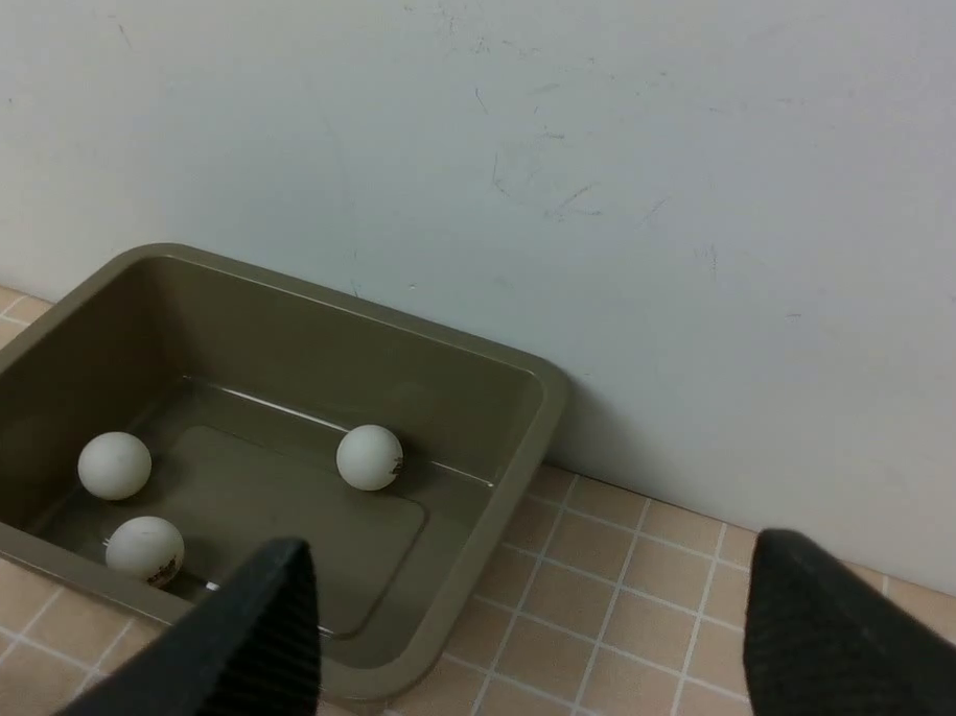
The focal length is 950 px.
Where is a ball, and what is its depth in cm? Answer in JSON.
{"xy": [370, 456], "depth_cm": 56.5}
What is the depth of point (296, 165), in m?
0.534
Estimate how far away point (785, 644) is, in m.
0.104
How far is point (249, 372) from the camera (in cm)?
63.0
